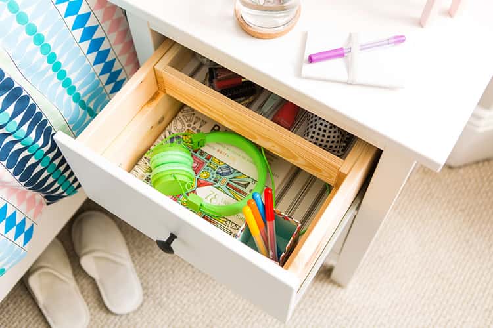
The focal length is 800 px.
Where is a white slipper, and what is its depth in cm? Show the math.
Position in the image: (107, 261)
Endpoints: (83, 212), (131, 311)
Apparent size = √((131 - 83)² + (311 - 212)²) = 110 px
Physical size ≈ 22.3 cm
Distance = focal length × physical size / apparent size = 800 × 22.3 / 110 = 162.2 cm
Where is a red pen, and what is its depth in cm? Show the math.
Position in the image: (270, 224)
Endpoints: (267, 187), (273, 260)
Apparent size = √((273 - 267)² + (260 - 187)²) = 73 px
Physical size ≈ 10.9 cm
Distance = focal length × physical size / apparent size = 800 × 10.9 / 73 = 119.5 cm
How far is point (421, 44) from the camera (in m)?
1.13
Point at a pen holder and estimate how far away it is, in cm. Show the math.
Position in the image: (282, 235)
Endpoints: (236, 237), (299, 234)
Apparent size = √((299 - 236)² + (237 - 234)²) = 63 px
Physical size ≈ 10.0 cm
Distance = focal length × physical size / apparent size = 800 × 10.0 / 63 = 127.0 cm
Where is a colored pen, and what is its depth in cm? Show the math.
Position in the image: (348, 50)
Endpoints: (308, 59), (405, 38)
Apparent size = √((405 - 308)² + (59 - 38)²) = 99 px
Physical size ≈ 13.8 cm
Distance = focal length × physical size / apparent size = 800 × 13.8 / 99 = 111.5 cm
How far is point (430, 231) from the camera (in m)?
1.68
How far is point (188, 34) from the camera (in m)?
1.14
